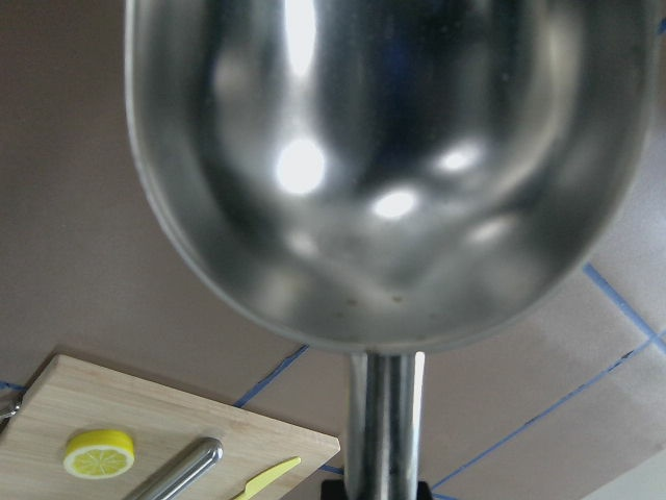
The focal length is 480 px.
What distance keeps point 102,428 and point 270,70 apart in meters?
0.426

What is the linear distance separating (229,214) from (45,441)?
0.429 metres

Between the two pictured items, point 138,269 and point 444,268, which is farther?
point 138,269

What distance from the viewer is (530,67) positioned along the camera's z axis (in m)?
0.126

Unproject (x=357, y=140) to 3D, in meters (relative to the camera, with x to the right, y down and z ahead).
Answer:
(0.006, -0.029, 0.127)

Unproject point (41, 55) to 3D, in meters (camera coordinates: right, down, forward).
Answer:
(-0.158, -0.104, 0.259)

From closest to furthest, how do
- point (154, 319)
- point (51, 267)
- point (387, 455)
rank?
1. point (387, 455)
2. point (51, 267)
3. point (154, 319)

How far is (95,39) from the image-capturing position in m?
0.260

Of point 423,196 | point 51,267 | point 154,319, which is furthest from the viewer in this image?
point 154,319

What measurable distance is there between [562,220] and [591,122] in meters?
0.026

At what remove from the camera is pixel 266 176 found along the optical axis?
0.125 m

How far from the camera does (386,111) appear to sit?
0.127 m

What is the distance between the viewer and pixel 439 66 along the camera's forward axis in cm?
12.6

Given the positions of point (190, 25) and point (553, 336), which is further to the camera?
point (553, 336)

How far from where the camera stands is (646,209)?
45.7 cm

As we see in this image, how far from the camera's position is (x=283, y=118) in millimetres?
127

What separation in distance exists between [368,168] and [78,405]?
400 mm

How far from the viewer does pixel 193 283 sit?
0.382 metres

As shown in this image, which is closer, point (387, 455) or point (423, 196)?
point (387, 455)

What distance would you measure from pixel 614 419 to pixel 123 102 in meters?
0.811

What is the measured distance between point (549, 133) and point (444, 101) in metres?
0.029

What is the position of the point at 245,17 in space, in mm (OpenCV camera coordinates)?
(-23, -59, 124)

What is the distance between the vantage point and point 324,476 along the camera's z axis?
631mm
